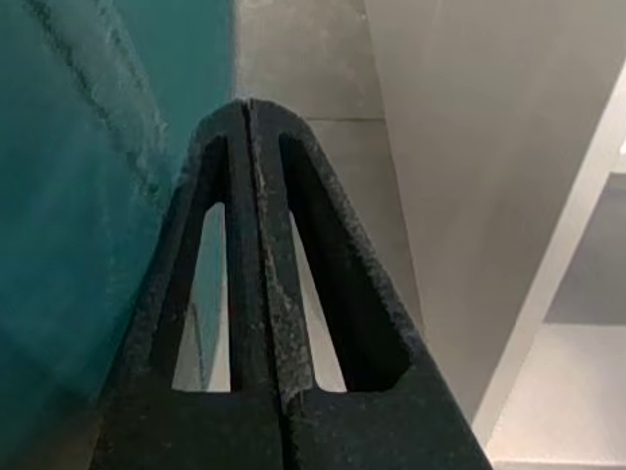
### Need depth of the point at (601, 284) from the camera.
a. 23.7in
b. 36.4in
b

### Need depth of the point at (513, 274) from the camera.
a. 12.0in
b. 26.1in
b

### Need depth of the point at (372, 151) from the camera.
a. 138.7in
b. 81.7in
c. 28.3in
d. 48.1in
d

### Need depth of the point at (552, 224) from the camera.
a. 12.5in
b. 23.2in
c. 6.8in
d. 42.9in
b

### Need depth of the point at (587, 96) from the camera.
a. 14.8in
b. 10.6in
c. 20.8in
c

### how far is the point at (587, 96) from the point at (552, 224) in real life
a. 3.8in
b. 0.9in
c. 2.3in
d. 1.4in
a

